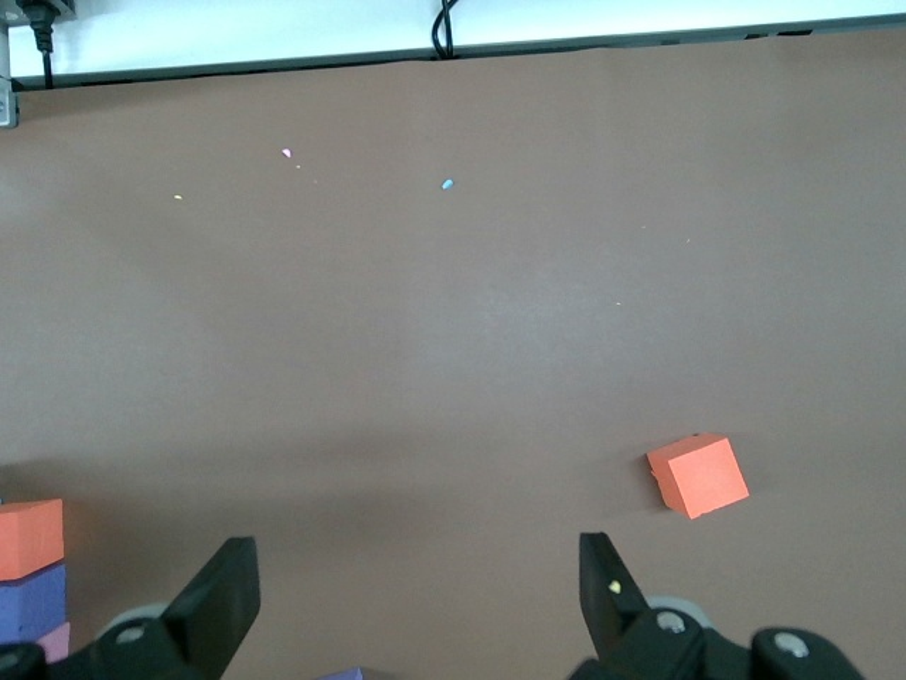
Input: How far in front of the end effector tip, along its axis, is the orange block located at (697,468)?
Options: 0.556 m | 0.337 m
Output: 0.337 m
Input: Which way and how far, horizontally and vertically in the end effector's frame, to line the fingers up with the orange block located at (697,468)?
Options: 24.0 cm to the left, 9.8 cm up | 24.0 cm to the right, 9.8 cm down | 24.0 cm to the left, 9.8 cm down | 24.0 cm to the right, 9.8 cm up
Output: 24.0 cm to the right, 9.8 cm down
